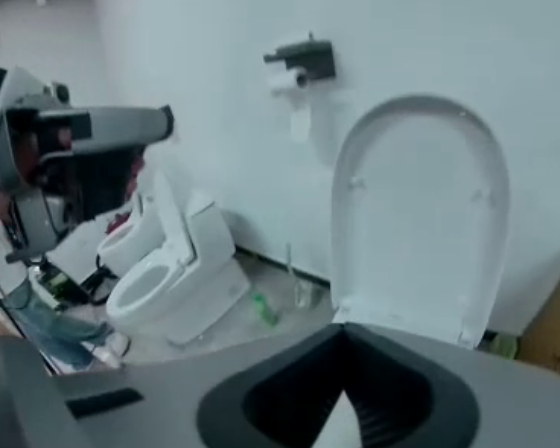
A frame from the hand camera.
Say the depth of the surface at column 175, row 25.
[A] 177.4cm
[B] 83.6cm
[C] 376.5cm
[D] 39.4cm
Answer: [B] 83.6cm
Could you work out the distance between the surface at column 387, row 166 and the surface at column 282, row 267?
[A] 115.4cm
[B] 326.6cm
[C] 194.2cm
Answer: [A] 115.4cm
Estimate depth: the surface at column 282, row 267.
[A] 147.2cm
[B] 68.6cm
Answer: [A] 147.2cm
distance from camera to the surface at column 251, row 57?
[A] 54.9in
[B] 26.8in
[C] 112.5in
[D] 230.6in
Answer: [B] 26.8in
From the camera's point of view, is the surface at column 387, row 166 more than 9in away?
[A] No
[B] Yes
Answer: [B] Yes
